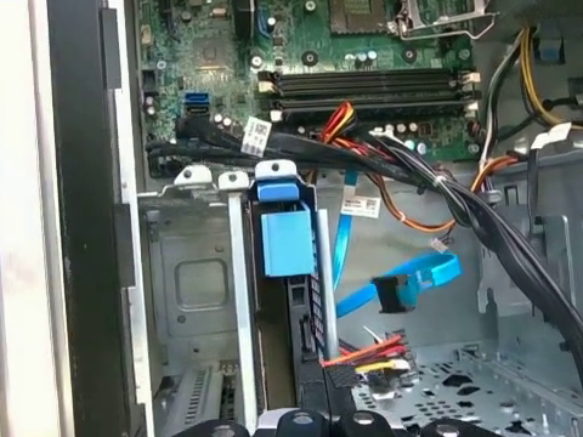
Do you think pixel 465,85 or pixel 126,331 is closer to the camera? Reply in plain English.

Pixel 126,331 is nearer the lens.

Please tell me the depth of pixel 169,40 as seen from the camera. (Unit: cm) Reply in plain English.

Depth: 33.4 centimeters.

Pick the farther one: pixel 301,325 or pixel 396,125. Reply in plain English.

Pixel 396,125 is the farther one.

What is the depth value of pixel 228,61, in cm? Reply in plain English.

About 33.9 centimeters.

From this vantage point, how far off is pixel 457,30, in cm? Reply in plain English.

The depth is 34.8 centimeters.

